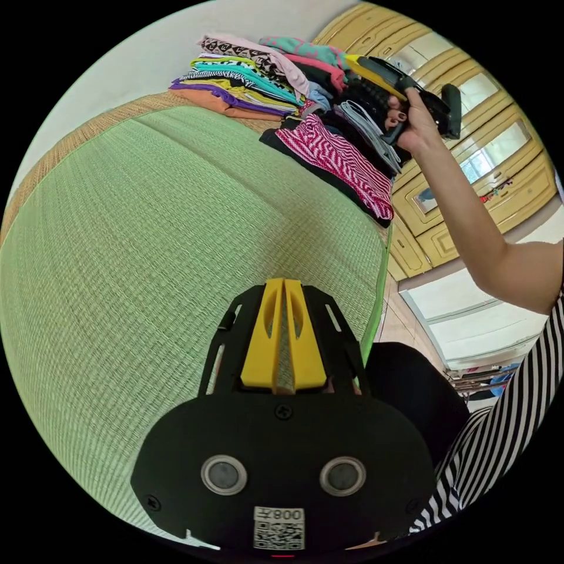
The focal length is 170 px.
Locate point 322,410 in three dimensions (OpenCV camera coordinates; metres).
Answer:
(0.013, 0.041, 0.046)

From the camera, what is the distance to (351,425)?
4.1 centimetres

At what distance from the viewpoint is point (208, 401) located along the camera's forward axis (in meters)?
0.048

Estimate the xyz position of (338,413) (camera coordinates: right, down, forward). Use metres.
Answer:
(0.018, 0.043, 0.045)

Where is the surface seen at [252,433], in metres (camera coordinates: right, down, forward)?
(-0.010, 0.046, 0.040)

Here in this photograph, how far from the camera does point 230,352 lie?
71 mm

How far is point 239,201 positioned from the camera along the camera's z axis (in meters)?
0.154

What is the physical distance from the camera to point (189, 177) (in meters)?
0.142

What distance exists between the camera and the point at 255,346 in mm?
75

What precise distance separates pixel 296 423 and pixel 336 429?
0.013m

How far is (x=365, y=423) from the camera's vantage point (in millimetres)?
41

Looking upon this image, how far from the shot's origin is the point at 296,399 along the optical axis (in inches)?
1.98

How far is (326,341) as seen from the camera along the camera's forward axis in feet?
0.253
